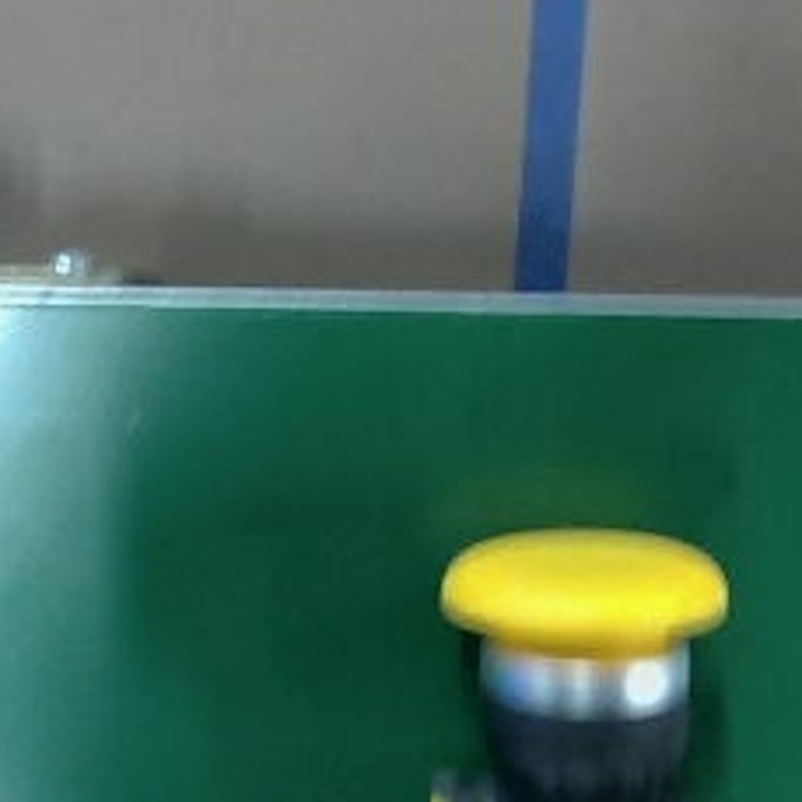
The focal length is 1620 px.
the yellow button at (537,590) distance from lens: 239 millimetres
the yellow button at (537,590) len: 42 millimetres
